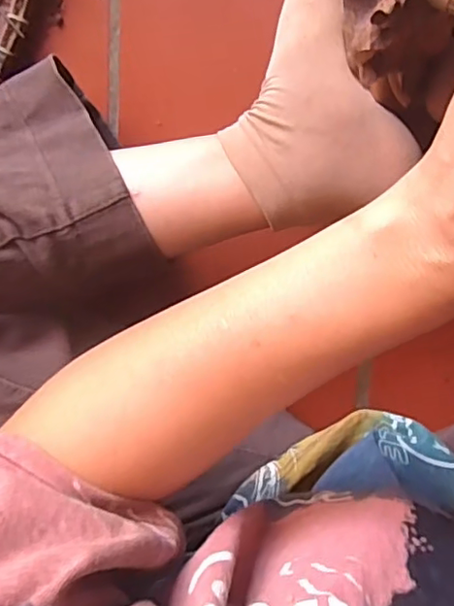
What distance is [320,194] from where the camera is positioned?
13.60 inches

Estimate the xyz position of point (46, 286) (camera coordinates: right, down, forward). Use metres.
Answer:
(-0.114, -0.012, 0.380)

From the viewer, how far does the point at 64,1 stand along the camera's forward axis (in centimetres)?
45.1

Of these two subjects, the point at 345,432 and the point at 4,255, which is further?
the point at 345,432

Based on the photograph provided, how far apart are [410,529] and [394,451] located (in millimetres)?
100

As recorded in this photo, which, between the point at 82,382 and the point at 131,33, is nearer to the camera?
the point at 82,382

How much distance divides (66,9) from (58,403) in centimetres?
34.3

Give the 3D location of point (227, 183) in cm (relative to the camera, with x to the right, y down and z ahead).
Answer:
(0.0, -7.3, 34.8)

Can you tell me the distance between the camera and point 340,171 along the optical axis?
0.341 metres

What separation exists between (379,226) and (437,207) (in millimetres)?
21

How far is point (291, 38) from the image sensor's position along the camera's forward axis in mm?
346

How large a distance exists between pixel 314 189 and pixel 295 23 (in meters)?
0.108

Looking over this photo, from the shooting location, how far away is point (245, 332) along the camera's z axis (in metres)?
0.225

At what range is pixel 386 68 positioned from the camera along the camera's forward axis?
0.830 ft

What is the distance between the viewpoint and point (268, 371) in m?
0.225

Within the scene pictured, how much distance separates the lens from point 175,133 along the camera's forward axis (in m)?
0.465

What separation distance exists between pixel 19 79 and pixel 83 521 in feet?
0.976

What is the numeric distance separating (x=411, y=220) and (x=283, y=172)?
15.8 cm

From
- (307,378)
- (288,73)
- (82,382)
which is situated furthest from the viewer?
(288,73)

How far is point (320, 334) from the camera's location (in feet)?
0.697

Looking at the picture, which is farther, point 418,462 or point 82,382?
point 418,462

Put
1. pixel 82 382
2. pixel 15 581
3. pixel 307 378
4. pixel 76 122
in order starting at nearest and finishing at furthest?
pixel 15 581
pixel 307 378
pixel 82 382
pixel 76 122

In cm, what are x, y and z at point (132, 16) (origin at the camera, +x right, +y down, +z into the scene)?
(-7.6, -22.8, 44.3)
